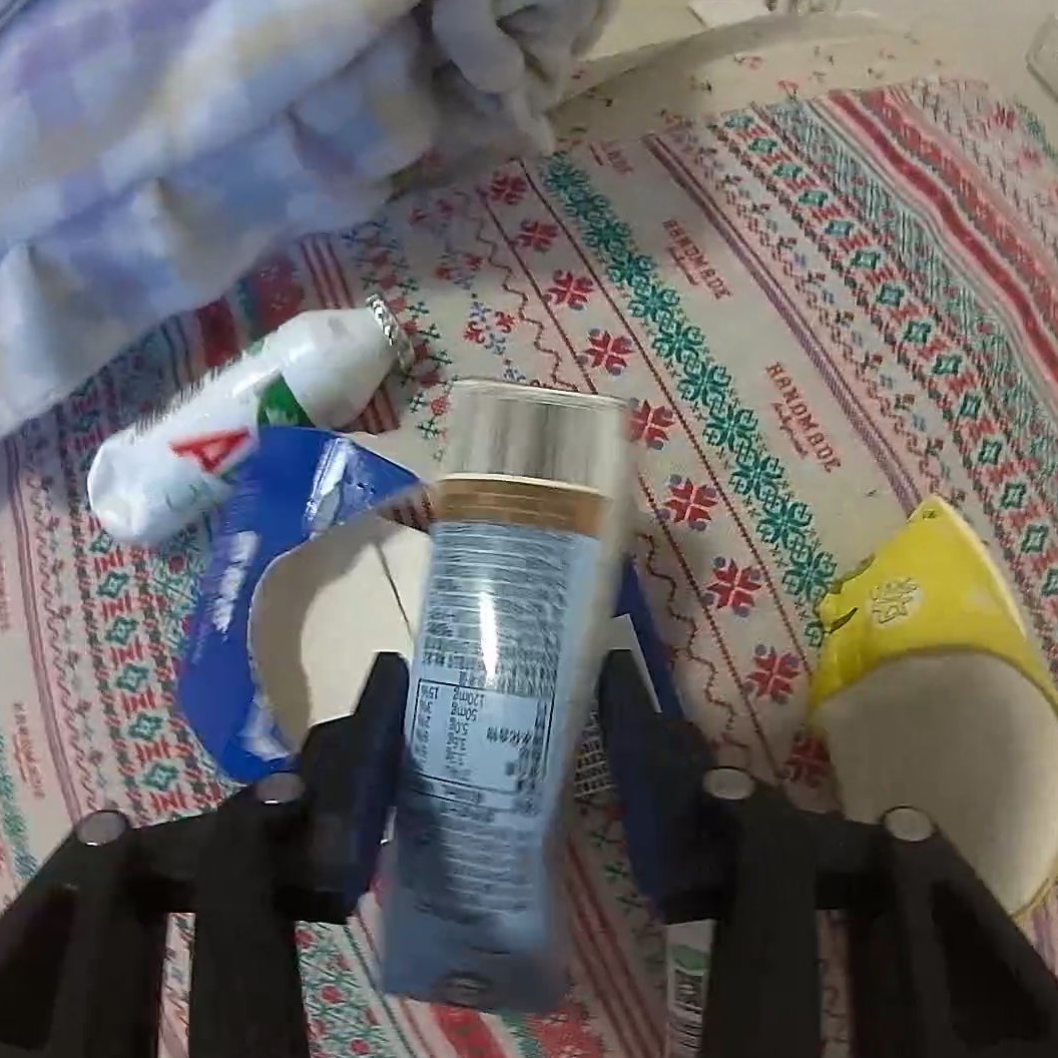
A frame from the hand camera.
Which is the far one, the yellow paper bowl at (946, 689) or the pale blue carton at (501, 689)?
The yellow paper bowl
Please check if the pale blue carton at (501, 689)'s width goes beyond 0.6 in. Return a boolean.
True
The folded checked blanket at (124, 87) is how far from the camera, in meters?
About 0.127 m
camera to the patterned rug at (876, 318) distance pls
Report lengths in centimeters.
About 19.7 cm
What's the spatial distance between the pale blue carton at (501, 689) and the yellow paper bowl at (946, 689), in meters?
About 0.101 m
